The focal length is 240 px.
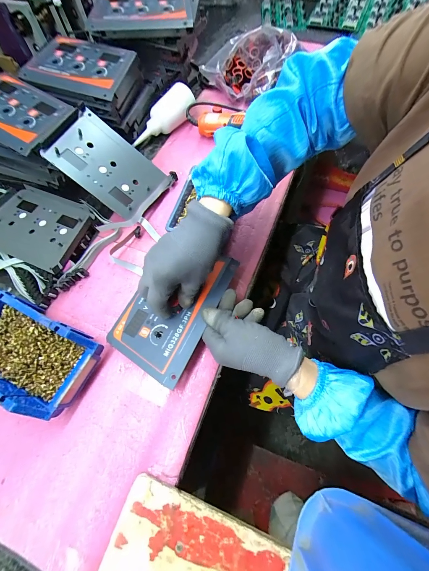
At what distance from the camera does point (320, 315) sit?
33.0 cm

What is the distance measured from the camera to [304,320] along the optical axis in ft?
1.470

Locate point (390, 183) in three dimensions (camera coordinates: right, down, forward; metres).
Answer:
(0.162, -0.093, 0.222)

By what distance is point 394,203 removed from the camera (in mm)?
212

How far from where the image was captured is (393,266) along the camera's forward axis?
0.206 m

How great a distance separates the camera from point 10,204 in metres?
0.442

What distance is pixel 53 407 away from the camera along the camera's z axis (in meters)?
0.284

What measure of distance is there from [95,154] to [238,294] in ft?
1.149

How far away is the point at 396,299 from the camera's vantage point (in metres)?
0.204

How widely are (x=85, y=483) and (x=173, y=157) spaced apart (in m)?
0.554

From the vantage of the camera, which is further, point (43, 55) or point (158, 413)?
point (43, 55)

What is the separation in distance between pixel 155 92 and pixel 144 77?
3.1cm

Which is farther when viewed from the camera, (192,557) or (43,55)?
(43,55)

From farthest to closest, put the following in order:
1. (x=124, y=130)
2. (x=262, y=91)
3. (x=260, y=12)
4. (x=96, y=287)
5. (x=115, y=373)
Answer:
(x=260, y=12) → (x=262, y=91) → (x=124, y=130) → (x=96, y=287) → (x=115, y=373)

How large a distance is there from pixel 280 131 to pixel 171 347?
0.973 ft

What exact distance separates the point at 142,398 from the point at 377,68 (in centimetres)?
44.3

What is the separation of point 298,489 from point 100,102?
3.288ft

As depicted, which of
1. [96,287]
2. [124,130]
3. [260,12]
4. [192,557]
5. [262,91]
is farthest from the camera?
[260,12]

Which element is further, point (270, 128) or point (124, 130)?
point (124, 130)

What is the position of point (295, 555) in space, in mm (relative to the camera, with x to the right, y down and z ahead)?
(81, 270, 241)

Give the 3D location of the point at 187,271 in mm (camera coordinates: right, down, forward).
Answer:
(-29, -15, 265)

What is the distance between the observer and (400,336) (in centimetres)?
21.1

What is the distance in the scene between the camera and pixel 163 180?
0.461 metres
